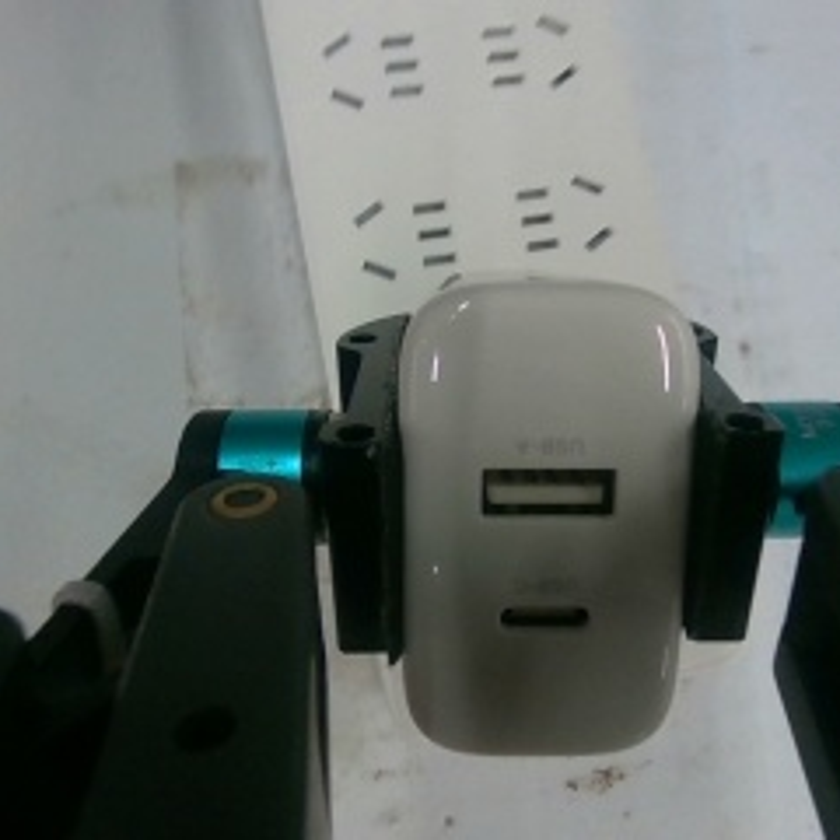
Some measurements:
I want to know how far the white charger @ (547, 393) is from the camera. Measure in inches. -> 3.5 in
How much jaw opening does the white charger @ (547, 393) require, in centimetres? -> 3.3 cm
